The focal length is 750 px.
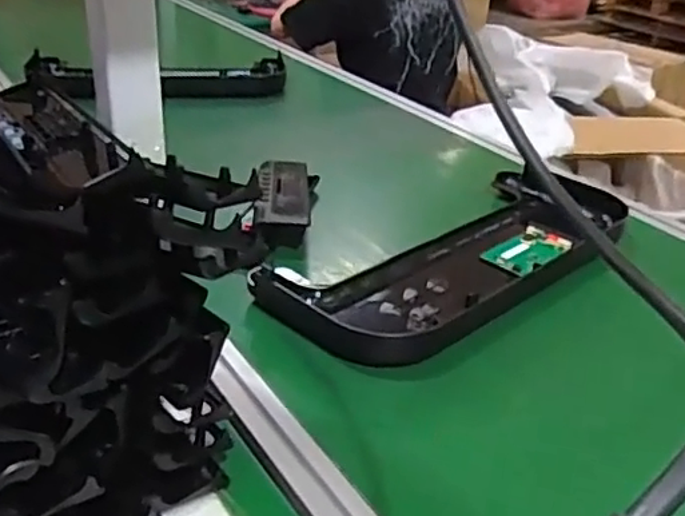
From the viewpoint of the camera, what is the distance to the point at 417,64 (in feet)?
6.575

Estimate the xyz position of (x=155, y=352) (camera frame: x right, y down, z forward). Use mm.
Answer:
(-124, 63, 499)

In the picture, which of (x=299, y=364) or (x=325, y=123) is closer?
(x=299, y=364)

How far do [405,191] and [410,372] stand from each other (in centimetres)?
86.7

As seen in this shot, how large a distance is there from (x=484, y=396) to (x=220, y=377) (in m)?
0.232

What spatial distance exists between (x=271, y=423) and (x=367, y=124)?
3.295ft

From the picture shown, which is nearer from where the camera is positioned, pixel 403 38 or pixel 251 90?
pixel 251 90

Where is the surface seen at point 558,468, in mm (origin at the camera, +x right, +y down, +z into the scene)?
(173, 168, 603)

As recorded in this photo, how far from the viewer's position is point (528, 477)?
60.1 centimetres

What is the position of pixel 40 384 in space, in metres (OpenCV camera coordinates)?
(-0.169, 0.071, 0.420)

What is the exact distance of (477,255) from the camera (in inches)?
35.17

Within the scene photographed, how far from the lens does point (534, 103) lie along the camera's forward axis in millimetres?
1988

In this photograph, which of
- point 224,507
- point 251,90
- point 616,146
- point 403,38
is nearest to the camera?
point 224,507

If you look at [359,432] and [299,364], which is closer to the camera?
[359,432]

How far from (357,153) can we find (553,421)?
981mm

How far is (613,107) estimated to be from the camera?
98.75 inches

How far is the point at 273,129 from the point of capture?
5.038ft

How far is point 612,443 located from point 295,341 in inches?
11.88

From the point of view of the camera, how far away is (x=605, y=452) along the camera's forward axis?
1.987ft

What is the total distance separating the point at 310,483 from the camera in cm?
56.1

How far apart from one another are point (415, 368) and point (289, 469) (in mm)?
192

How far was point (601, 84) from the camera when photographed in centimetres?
253.7

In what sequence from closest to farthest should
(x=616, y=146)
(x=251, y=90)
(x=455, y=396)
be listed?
(x=455, y=396) → (x=251, y=90) → (x=616, y=146)
